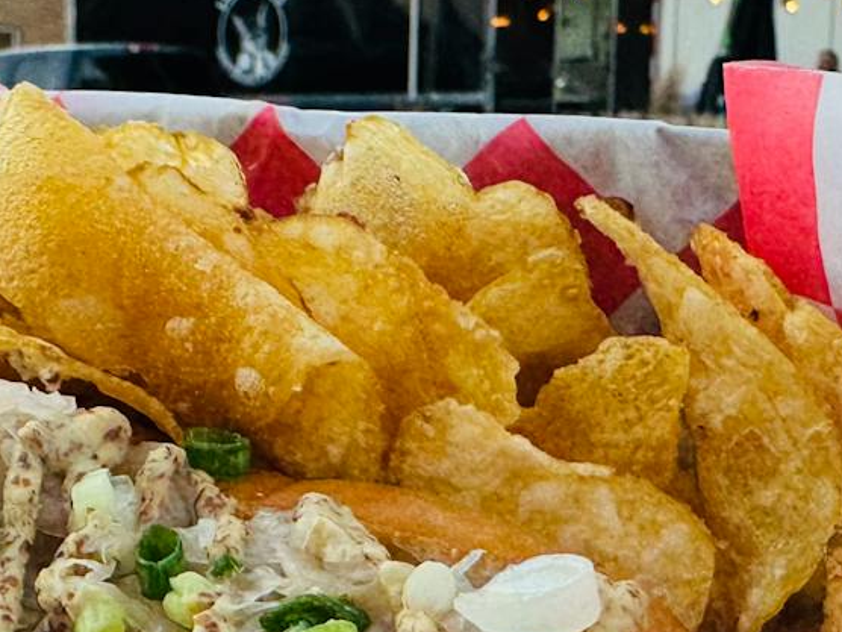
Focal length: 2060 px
**Question:** How far away does pixel (x=464, y=362) sit from the point where this was shot?
a) 24.0 centimeters b) 15.7 centimeters
**Answer:** a)

**Question:** How far away does the potato chip @ (x=744, y=438) sit from the point where this was shot?
a) 10.1 centimeters b) 15.3 centimeters c) 23.1 centimeters d) 34.9 centimeters
**Answer:** c)

**Question:** How far away does pixel (x=721, y=617) sit from the point where this was shot?
a) 10.8 centimeters b) 5.0 centimeters c) 23.1 centimeters d) 49.6 centimeters
**Answer:** c)

**Question:** How far away does pixel (x=32, y=535) sit from the point where this was shot?
a) 45.6 centimeters b) 95.3 centimeters c) 21.8 centimeters
**Answer:** c)

**Question:** How far away does pixel (x=215, y=294) sit from the point where this was shot?
a) 38.9 centimeters b) 23.5 centimeters
**Answer:** b)

**Question:** How long would a straight line from pixel (x=215, y=294) to the potato chip @ (x=744, y=438) be?
a) 6.1 centimeters b) 3.2 centimeters
**Answer:** a)

**Question:** From pixel (x=721, y=617), how far is pixel (x=464, y=362)?
a) 7.4 centimeters b) 4.1 centimeters
**Answer:** b)

